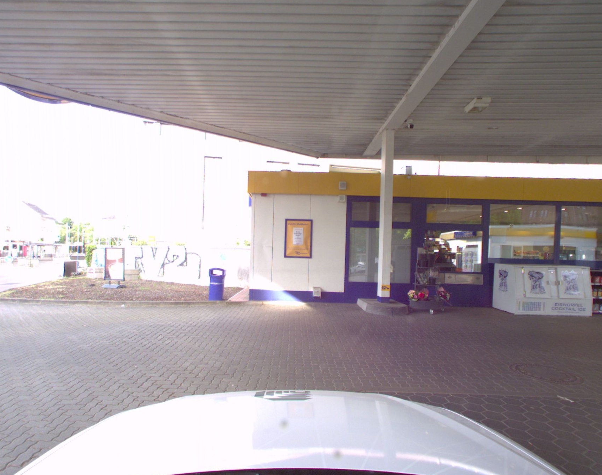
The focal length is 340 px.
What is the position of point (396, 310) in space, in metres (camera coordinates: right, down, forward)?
(2.16, 1.65, 7.90)

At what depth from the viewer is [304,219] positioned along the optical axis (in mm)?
9449

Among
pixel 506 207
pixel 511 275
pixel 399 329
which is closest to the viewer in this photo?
pixel 399 329

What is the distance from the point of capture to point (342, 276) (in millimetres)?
9379

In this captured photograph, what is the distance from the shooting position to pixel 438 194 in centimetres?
954

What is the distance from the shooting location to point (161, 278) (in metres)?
17.0

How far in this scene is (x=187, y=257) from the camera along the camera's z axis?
52.2 feet

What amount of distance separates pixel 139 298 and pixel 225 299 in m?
2.64

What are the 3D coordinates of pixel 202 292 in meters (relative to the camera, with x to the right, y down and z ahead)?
(-3.47, 1.90, 11.54)

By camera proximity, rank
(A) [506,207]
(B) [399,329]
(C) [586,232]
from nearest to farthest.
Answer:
(B) [399,329] → (A) [506,207] → (C) [586,232]

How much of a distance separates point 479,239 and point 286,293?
5.66 m

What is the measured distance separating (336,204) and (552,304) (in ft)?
18.8

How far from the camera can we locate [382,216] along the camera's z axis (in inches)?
341

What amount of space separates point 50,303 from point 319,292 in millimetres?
7964

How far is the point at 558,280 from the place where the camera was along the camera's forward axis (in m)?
8.68

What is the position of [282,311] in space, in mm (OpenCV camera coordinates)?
(-462, 1764, 8121)

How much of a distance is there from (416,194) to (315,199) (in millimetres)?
2726

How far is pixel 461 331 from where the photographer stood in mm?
6638

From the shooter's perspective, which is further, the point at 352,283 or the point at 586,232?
the point at 586,232

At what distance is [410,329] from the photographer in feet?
21.8

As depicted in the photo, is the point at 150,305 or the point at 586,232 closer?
the point at 150,305

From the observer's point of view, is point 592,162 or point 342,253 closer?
point 342,253

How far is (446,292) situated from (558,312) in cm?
275
